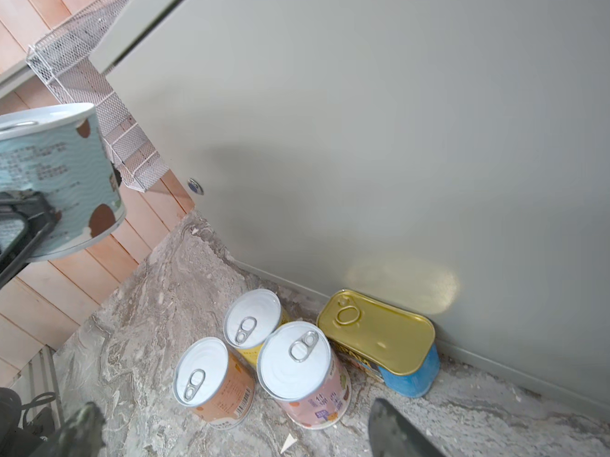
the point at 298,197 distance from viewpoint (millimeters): 275
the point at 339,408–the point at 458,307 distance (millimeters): 135
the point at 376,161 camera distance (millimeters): 202
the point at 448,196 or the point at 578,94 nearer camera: point at 578,94
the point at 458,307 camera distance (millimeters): 259
